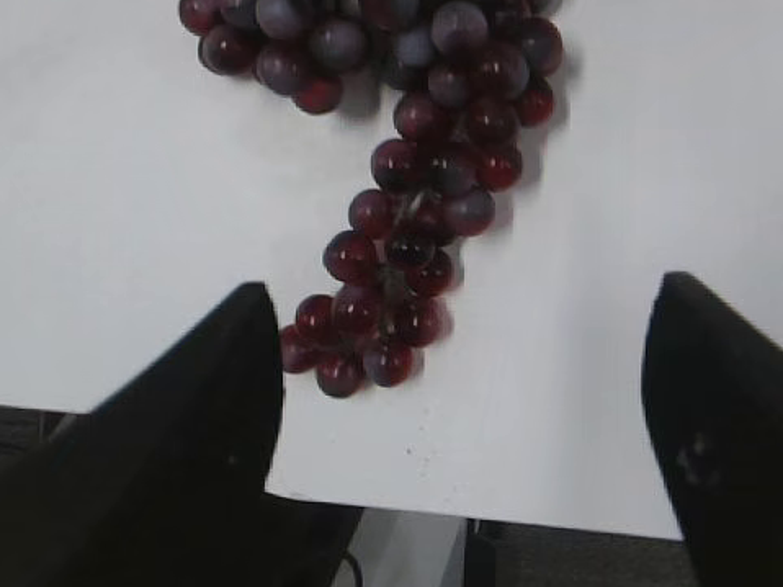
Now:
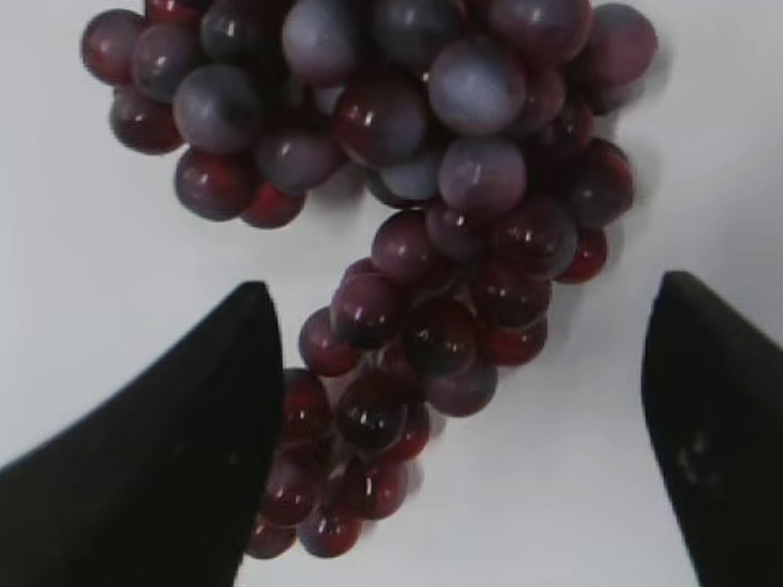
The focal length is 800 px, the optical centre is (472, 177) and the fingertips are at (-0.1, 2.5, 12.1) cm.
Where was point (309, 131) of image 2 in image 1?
[343, 19]
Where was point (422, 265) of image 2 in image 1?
[429, 121]
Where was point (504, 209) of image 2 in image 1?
[477, 47]
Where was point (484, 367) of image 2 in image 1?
[484, 194]
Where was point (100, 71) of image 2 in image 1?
[193, 23]
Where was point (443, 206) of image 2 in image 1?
[437, 68]
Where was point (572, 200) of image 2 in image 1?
[522, 45]
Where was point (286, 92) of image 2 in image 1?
[324, 5]
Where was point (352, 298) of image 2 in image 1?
[384, 154]
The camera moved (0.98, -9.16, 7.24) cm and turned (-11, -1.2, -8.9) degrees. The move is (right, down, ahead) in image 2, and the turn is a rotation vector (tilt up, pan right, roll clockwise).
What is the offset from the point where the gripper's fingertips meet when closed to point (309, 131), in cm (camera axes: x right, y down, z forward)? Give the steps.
Match in image 1: (343, 19)
Lens distortion: small
With the camera's turn undone = (343, 19) rotated by (11, 1.2, 8.9) degrees = (393, -166)
Shift in y = -166 − 131 = -297 px
Pixels from centre = -166 − 177 = -343 px
Depth = (focal length × move down − pixels from centre × move ahead) ÷ shift = (800 × (-9.16) − (-343) × 7.24) ÷ (-297) = (-7328 − (-2483.32)) ÷ (-297) = -4844.68 ÷ (-297) = 16.3 cm
Right of the camera = (x − centre x) × depth ÷ focal length = (309 − 472) × 16.3 ÷ 800 = -3.3 cm
Down from the camera = (y − centre y) × depth ÷ focal length = (131 − 177) × 16.3 ÷ 800 = -0.9 cm
From the fingertips = (right, down, depth) − fingertips = (-3.3, -0.9, 16.3) − (-0.1, 2.5, 12.1) = (-3.2, -3.4, 4.2) cm
If I closed now, would that point be between the fingertips? no
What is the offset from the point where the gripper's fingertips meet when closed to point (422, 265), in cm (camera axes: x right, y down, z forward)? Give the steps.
Match in image 1: (429, 121)
Lens distortion: small
With the camera's turn undone = (429, 121) rotated by (11, 1.2, 8.9) degrees = (466, -42)
Shift in y = -42 − 265 = -307 px
Pixels from centre = -42 − 177 = -219 px
Depth = (focal length × move down − pixels from centre × move ahead) ÷ shift = (800 × (-9.16) − (-219) × 7.24) ÷ (-307) = (-7328 − (-1585.56)) ÷ (-307) = -5742.44 ÷ (-307) = 18.7 cm
Right of the camera = (x − centre x) × depth ÷ focal length = (422 − 472) × 18.7 ÷ 800 = -1.2 cm
Down from the camera = (y − centre y) × depth ÷ focal length = (265 − 177) × 18.7 ÷ 800 = 2.1 cm
From the fingertips = (right, down, depth) − fingertips = (-1.2, 2.1, 18.7) − (-0.1, 2.5, 12.1) = (-1.1, -0.4, 6.6) cm
If I closed now, would that point be between the fingertips? no
